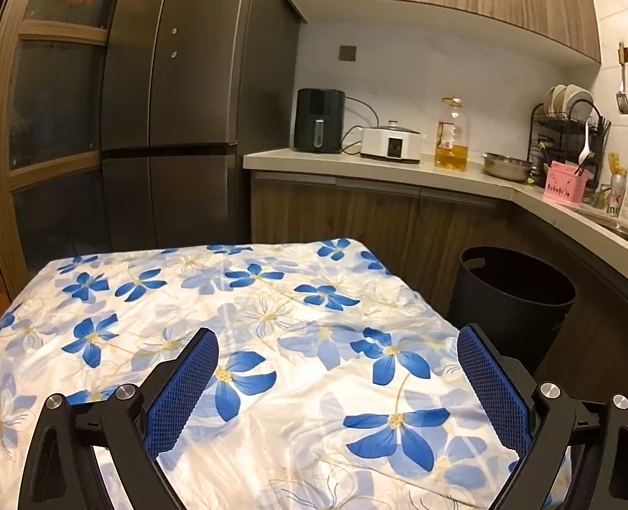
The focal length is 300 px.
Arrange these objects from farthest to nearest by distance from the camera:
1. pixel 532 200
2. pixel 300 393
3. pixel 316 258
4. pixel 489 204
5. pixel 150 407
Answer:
pixel 489 204
pixel 532 200
pixel 316 258
pixel 300 393
pixel 150 407

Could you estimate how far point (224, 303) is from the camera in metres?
0.416

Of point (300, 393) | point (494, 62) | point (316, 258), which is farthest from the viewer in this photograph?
point (494, 62)

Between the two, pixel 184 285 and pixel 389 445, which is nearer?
pixel 389 445

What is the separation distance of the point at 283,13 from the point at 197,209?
3.142 feet

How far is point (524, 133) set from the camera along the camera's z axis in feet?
3.978

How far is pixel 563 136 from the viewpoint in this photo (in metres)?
1.055

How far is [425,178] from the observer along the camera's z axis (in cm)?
92.1

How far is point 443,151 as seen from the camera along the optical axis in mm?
1178

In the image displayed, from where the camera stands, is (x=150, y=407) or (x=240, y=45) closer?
(x=150, y=407)

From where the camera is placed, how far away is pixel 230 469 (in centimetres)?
19.4

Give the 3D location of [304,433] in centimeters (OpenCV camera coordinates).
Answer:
(-1.2, 16.7, 24.2)

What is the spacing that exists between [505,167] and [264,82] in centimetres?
112.4

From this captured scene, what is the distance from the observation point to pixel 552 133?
1116mm

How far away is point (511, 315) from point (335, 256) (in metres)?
0.386

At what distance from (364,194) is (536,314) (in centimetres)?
75.8

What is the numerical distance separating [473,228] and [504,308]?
70.9 centimetres

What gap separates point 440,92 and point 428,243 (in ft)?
2.822

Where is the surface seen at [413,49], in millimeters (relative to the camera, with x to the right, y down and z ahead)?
(491, -1060, 1199)

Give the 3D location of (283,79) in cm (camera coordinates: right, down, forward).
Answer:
(-16.2, -83.0, 122.7)

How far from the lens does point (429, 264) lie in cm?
104.5

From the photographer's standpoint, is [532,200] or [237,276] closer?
[237,276]

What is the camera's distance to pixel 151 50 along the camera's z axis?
0.805m
